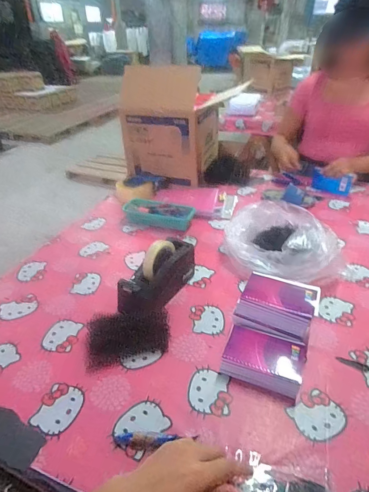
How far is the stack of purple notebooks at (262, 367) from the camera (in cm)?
53.7
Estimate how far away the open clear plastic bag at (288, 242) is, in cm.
75.1
